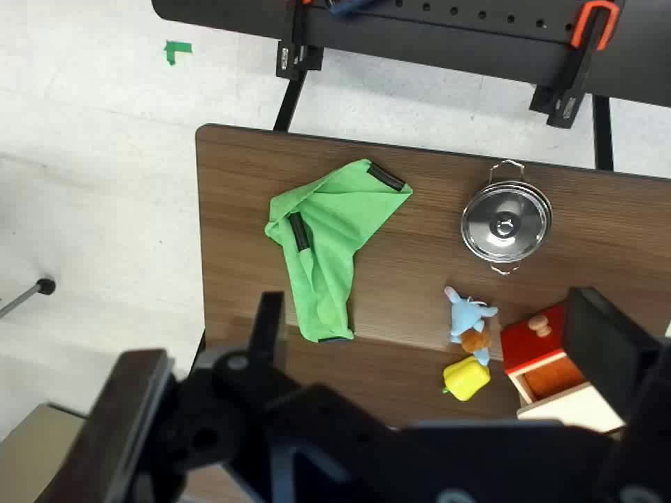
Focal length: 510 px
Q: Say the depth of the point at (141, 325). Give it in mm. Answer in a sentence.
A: The estimated depth of the point at (141, 325) from the camera is 1780 mm.
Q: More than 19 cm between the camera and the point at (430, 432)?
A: No
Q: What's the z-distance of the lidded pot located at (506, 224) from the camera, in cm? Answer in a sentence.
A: The camera is separated from the lidded pot located at (506, 224) by 59.2 cm.
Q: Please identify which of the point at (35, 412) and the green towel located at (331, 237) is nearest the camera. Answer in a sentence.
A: Comparing how far the point at (35, 412) and the green towel located at (331, 237) are from the camera, the nearer is the green towel located at (331, 237).
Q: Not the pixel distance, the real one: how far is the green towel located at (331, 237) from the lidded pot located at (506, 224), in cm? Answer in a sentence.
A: Measured point to point, the green towel located at (331, 237) and the lidded pot located at (506, 224) are 22.1 cm apart.
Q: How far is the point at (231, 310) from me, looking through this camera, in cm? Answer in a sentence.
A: Measured from the camera, the point at (231, 310) is 78.0 cm away.
